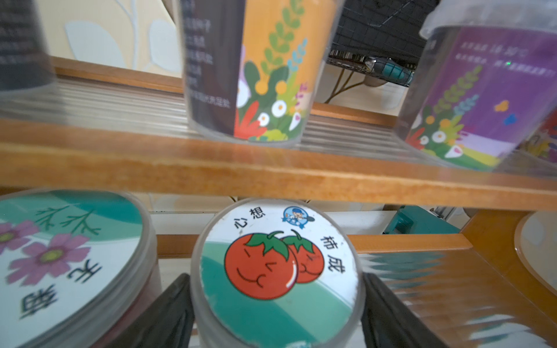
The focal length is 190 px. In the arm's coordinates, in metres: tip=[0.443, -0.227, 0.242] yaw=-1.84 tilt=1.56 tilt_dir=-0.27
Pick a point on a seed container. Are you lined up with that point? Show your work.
Seed container: pixel (277, 264)
Where the gripper would land if it went straight down: (278, 283)
Offset right in the image ≈ -0.004 m
Offset up in the image ≈ -0.002 m
Image right, in the arm's axes = (cos(yaw), sin(yaw)) = (cos(-1.84), sin(-1.84)) = (-0.266, -0.964)
Image up, in the arm's axes = (-sin(yaw), cos(yaw)) = (0.964, -0.266)
Move = offset right × image right + offset up × image up = -0.004 × (-0.266, -0.964) + (-0.002) × (0.964, -0.266) = (-0.001, 0.004) m
Goal = tip + move = (0.443, -0.227) + (-0.001, 0.004) = (0.442, -0.223) m
Length of the move = √((-0.001)² + 0.004²) = 0.004 m
Lined up (within 0.02 m)? 0.004 < 0.02, so yes
